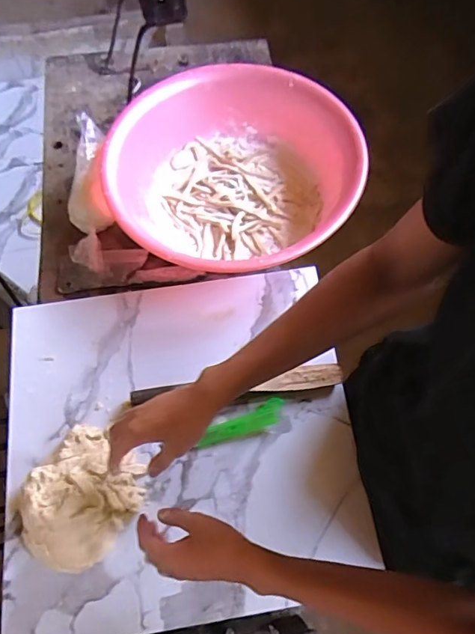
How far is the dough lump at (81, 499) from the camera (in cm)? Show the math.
Edges: (133, 454), (48, 567)
Actual span: about 18.9 cm
Span in the image = sqrt((133 - 48)^2 + (567 - 454)^2) = 141 px
Focal length: about 470 px
Depth = focal length * actual span / span in the image = 470 * 18.9 / 141 = 63.0 cm
